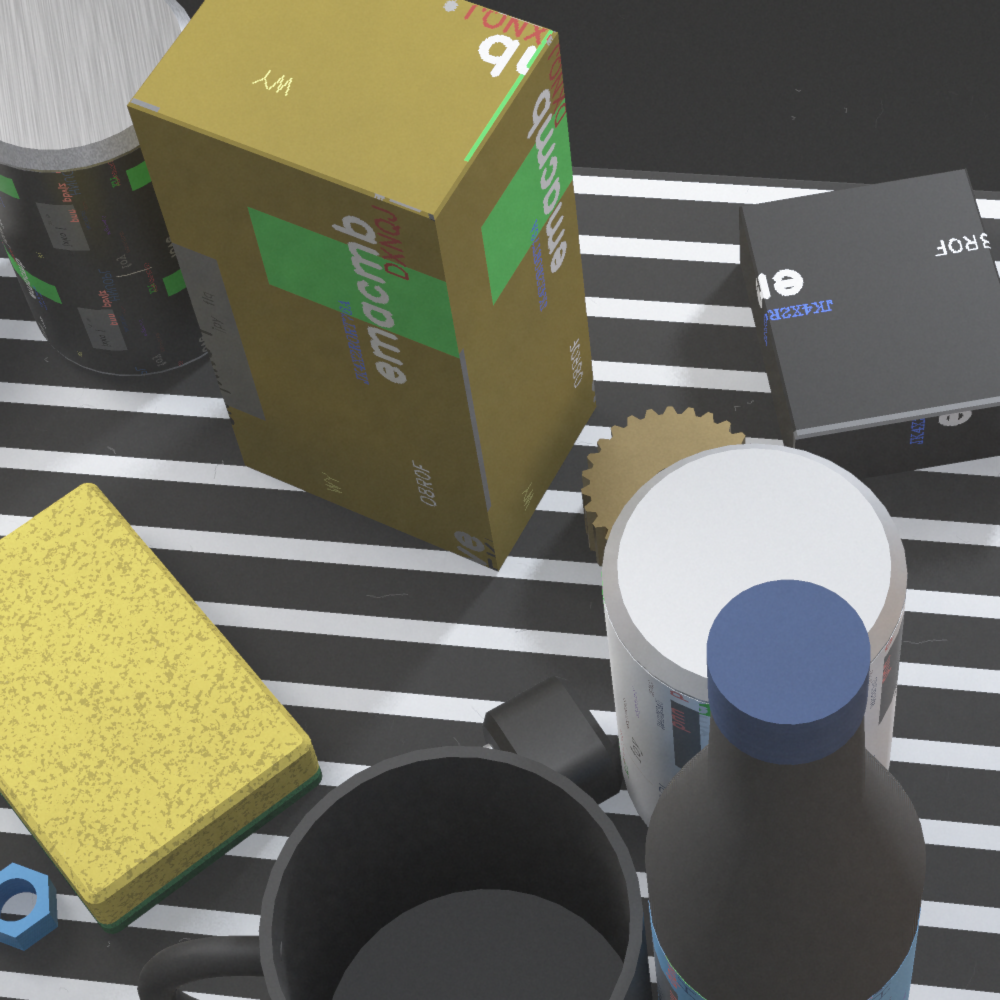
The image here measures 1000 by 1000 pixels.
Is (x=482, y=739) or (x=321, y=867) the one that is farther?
(x=482, y=739)

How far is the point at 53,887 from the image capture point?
70.1cm

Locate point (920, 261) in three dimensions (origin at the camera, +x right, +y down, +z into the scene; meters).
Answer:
(0.125, -0.071, 0.754)

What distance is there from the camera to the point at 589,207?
0.813m

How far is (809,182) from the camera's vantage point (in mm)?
810

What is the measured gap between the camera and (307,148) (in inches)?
24.21

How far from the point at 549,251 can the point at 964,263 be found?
0.143 m

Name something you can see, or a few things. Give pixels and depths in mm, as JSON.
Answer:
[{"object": "box", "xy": [878, 322], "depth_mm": 744}, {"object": "sponge", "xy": [129, 715], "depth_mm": 704}]

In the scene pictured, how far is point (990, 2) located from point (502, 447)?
1.189 meters

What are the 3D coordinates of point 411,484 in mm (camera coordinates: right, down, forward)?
(-25, -4, 725)

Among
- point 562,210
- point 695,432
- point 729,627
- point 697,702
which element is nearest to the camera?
point 729,627

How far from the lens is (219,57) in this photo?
2.075 ft

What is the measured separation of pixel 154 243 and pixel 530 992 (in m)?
0.242

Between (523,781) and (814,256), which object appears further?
(814,256)

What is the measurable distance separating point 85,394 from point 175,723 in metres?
0.137

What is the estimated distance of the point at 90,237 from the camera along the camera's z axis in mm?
728

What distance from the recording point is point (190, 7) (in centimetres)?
185.8

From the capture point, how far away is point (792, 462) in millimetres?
627
